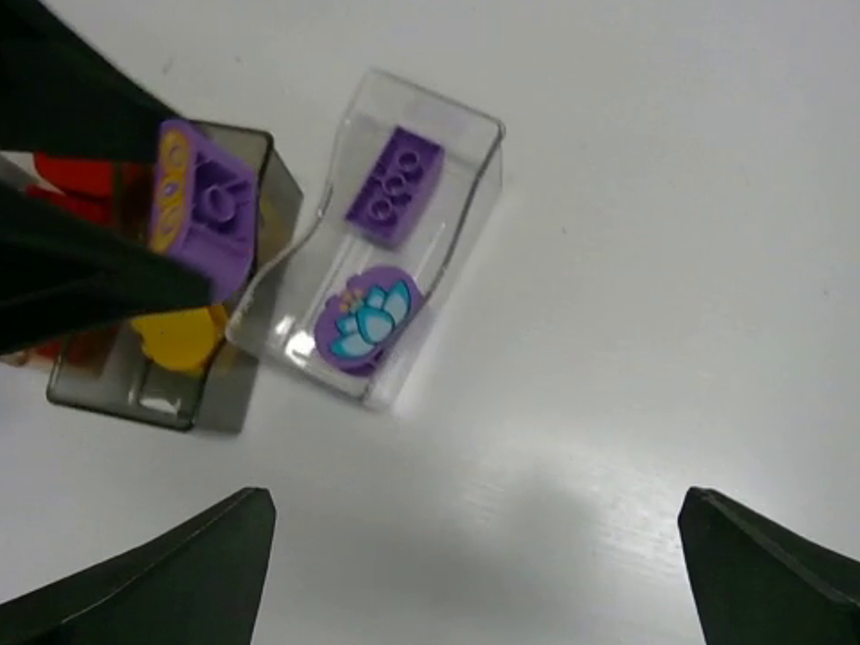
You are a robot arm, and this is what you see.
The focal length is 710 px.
left or right from the jaws to the plain purple lego at (387, 211)	left
the plain purple lego at (387, 211) distance along gripper axis	260 mm
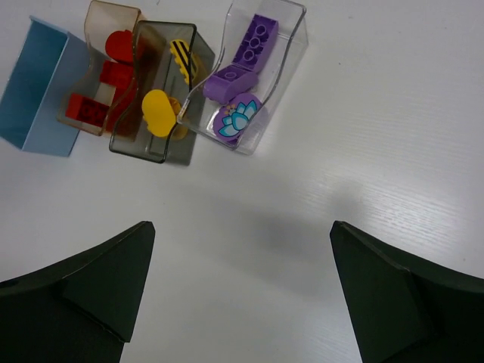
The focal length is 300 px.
left or right from the jaws to the light blue bin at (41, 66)	left
the plain purple lego at (255, 47) distance along gripper axis	265 mm
